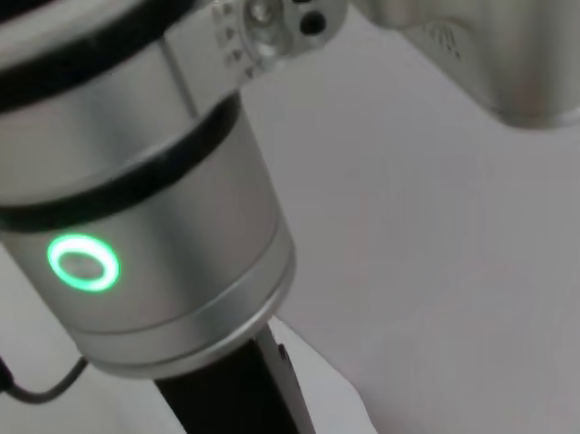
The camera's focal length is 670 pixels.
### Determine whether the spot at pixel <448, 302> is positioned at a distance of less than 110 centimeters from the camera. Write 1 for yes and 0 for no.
1

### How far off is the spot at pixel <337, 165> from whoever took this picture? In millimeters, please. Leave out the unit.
509

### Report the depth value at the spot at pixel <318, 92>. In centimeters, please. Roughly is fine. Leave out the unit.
51

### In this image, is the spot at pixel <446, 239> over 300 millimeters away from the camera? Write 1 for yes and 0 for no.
1

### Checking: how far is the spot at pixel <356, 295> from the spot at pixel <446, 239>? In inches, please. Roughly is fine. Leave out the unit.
4

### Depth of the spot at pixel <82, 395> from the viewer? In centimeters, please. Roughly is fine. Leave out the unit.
41

